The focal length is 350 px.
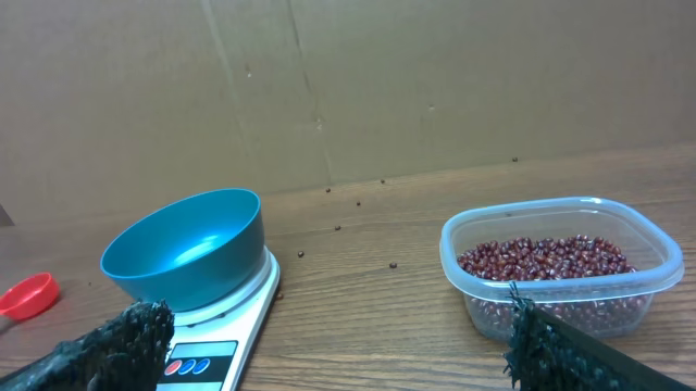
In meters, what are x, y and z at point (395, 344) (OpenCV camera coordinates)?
(0.044, 0.133, 0.309)

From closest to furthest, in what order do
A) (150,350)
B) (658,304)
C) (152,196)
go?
1. (150,350)
2. (658,304)
3. (152,196)

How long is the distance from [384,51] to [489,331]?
1.400 feet

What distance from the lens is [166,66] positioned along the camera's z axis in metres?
0.609

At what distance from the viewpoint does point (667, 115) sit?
1.699ft

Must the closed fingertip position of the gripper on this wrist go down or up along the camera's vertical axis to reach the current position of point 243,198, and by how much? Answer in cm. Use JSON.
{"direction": "up", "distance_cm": 3.0}

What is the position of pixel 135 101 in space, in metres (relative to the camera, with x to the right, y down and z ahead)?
(-0.388, -0.171, 0.649)

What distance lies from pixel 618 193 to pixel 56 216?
3.544ft

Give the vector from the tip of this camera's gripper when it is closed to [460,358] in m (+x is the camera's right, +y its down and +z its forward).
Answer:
(0.093, 0.098, 0.188)

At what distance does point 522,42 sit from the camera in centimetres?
50.8

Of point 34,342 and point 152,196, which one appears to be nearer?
point 34,342

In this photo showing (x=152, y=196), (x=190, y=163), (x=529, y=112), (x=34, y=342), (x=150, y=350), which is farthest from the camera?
(x=152, y=196)

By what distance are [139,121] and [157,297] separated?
468 millimetres

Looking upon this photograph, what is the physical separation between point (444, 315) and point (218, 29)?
0.540 meters

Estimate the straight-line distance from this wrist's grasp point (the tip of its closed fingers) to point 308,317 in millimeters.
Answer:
284

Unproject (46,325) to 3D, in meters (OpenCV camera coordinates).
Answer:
(-0.381, 0.168, 0.446)

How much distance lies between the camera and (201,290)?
32.8 centimetres

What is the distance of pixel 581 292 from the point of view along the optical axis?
0.760ft

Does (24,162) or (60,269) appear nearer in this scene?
(60,269)

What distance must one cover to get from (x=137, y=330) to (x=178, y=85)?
63.7 cm

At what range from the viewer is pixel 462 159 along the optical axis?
0.599 m

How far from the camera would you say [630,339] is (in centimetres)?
26.6

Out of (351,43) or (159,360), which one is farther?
(351,43)

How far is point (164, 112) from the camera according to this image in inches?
25.51

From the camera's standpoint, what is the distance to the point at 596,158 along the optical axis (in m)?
0.534

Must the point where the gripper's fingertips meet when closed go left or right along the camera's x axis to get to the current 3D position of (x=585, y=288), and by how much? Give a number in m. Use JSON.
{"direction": "right", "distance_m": 0.159}

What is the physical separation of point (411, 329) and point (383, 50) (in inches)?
16.19
